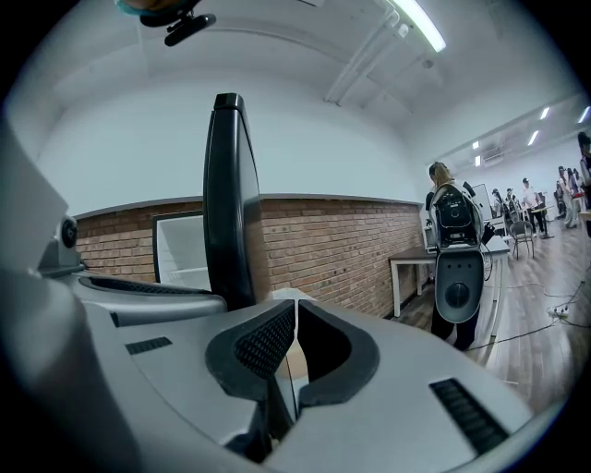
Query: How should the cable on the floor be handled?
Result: Step over it, don't yank it.
Query: Which one is deeper in the image, the brick wall at 332,250 or the spot at 228,204?
Result: the brick wall
Query: checking depth order, the spot at 378,174 or the spot at 426,216 nearer the camera?
Result: the spot at 378,174
Query: Find the distance between the spot at 297,275 and the camera.
Result: 1.03 m
Query: What's the distance from my viewpoint to the spot at 353,292?
Result: 1.21 m
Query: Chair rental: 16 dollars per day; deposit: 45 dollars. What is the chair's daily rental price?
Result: 16 dollars
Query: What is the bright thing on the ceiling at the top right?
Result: A long light fixture.
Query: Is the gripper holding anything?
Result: No, it doesn't appear to be holding anything.
